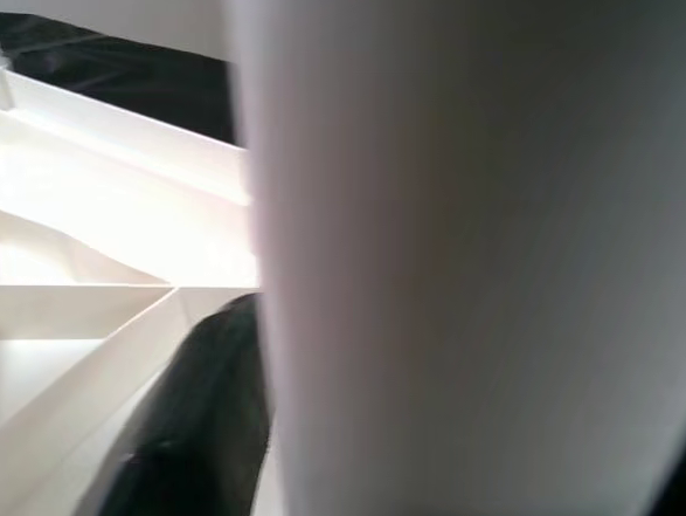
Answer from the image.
Need depth of the tube at (470, 259) from the camera.
Answer:
55 mm
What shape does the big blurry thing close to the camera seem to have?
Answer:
It looks like a smooth, rounded column with fairly straight sides.
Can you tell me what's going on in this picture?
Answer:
A blurry pale grey object fills much of the view up close, with a dark gripper finger beside it and a white structure with dividers behind.
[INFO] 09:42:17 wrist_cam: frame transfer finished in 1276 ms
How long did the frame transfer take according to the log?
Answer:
The frame transfer took 1276 ms.
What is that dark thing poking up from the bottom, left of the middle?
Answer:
A black gripper finger
